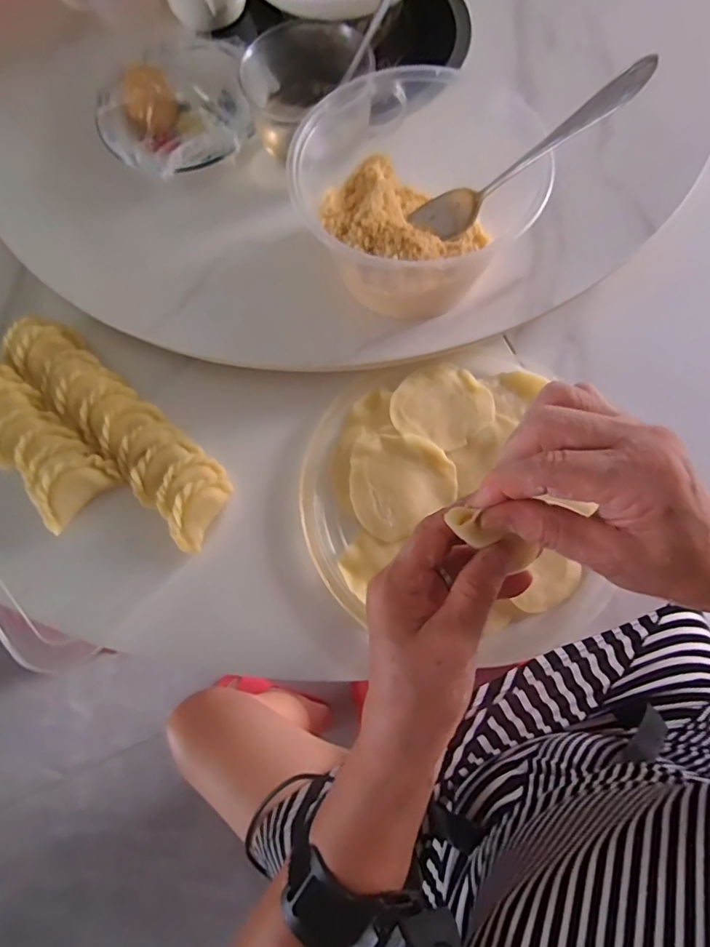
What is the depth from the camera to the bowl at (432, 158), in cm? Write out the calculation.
Edge pixels: (347, 289), (530, 107)
True size parallel to the image plane ~ 19.6 cm
Size in the image = sqrt((530 - 347)**2 + (289 - 107)**2) = 258 px
Focal length ~ 490 px
Distance from the camera = focal length * true size / size in the image = 490 * 19.6 / 258 = 37.2 cm
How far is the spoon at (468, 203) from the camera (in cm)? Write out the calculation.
Edge pixels: (412, 226), (658, 61)
True size parallel to the image plane ~ 19.6 cm
Size in the image = sqrt((658 - 412)**2 + (226 - 61)**2) = 296 px
Distance from the camera = focal length * true size / size in the image = 490 * 19.6 / 296 = 32.4 cm
